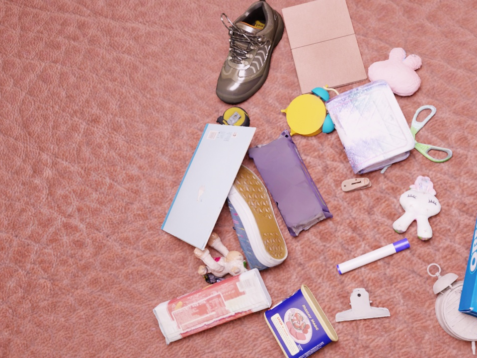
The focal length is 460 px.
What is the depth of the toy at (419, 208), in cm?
86.2
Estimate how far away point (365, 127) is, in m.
0.85
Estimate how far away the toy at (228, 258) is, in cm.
89.3
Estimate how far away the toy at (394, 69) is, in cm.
92.9
